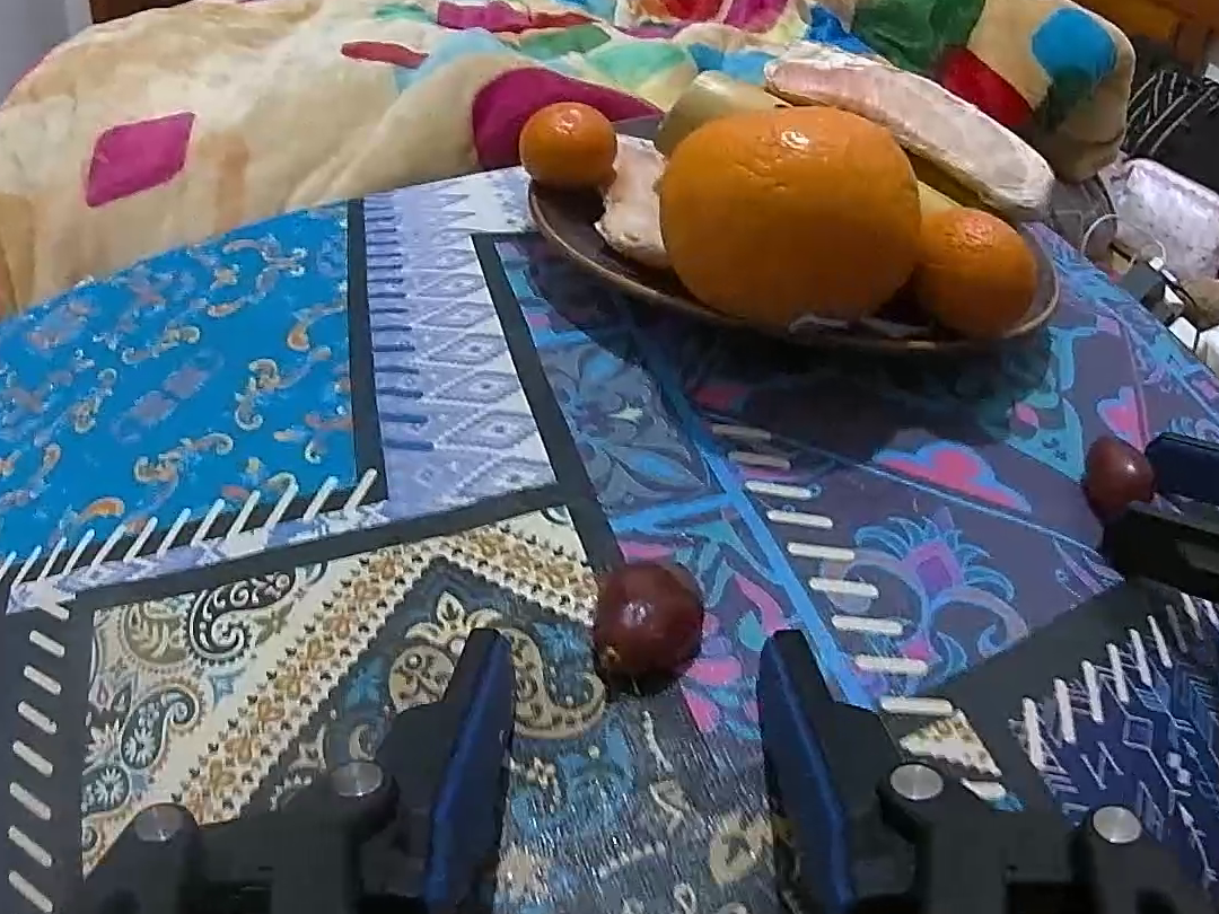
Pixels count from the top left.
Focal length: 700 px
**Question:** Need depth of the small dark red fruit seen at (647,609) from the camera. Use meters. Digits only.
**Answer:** 0.121

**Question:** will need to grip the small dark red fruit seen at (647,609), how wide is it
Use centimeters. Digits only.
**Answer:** 2.0

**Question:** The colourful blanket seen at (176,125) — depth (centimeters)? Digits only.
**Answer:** 38.5

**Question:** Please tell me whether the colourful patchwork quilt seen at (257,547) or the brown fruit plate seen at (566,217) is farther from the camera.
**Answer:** brown fruit plate

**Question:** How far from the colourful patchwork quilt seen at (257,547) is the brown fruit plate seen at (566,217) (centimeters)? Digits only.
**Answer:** 14.1

